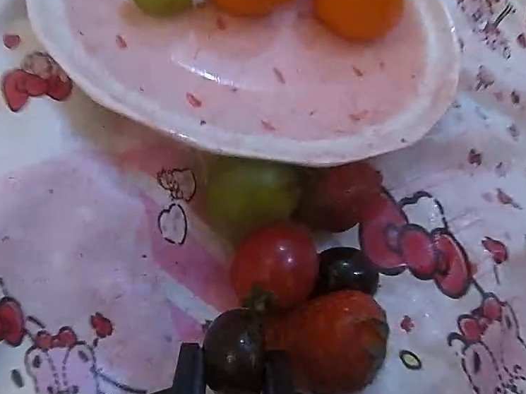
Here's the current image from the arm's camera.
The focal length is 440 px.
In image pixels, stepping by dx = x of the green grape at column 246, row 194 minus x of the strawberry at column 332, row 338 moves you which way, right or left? Left
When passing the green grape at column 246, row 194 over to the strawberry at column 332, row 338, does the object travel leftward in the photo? No
